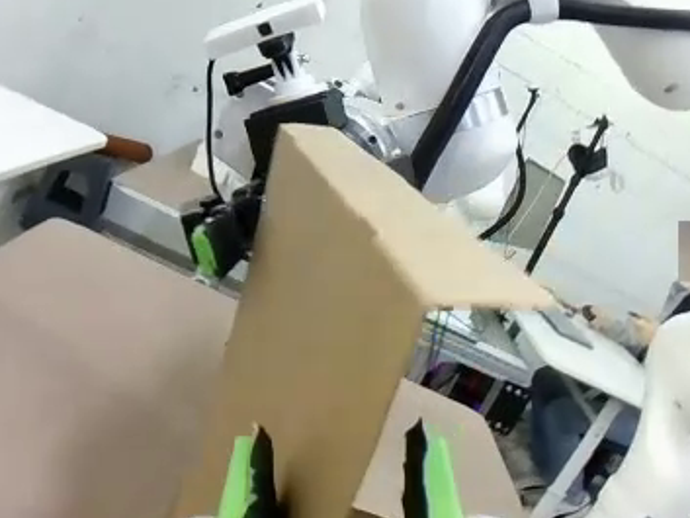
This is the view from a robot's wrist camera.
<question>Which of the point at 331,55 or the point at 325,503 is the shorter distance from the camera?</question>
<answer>the point at 325,503</answer>
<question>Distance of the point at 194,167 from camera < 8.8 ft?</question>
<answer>yes</answer>
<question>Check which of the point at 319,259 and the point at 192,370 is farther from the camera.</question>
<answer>the point at 192,370</answer>
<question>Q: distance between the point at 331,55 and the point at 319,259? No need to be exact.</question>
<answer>about 10 ft</answer>
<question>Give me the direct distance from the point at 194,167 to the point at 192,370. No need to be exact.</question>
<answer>about 5 ft</answer>
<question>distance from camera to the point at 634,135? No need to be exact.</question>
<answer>about 11 ft</answer>
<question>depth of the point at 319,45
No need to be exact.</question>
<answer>about 10 ft</answer>
